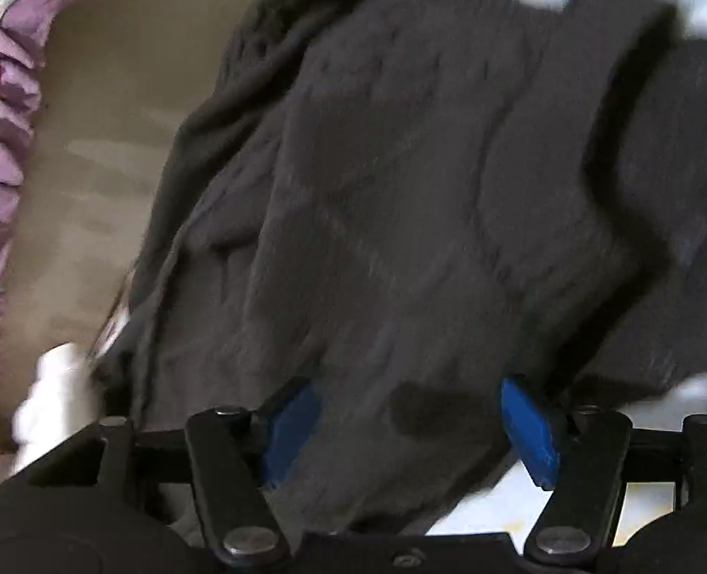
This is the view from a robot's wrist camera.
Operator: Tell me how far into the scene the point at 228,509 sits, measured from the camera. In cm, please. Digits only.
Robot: 6.5
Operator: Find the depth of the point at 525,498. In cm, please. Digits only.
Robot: 17.5
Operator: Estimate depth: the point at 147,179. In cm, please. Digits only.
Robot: 54.7
